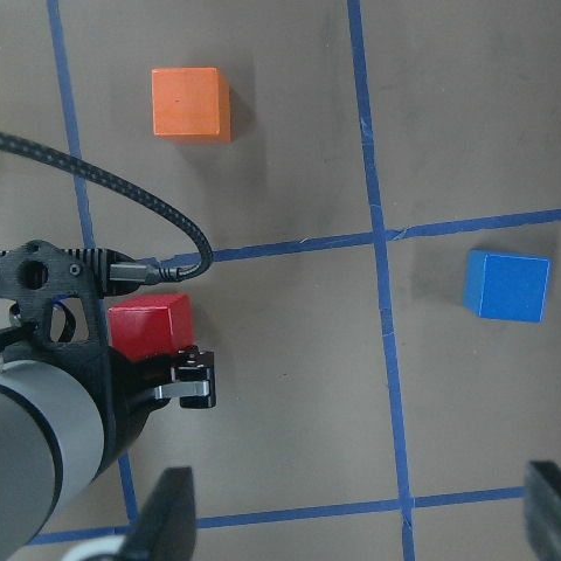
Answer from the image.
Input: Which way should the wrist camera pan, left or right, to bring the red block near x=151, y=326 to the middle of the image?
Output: left
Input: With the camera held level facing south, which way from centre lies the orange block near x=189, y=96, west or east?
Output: east
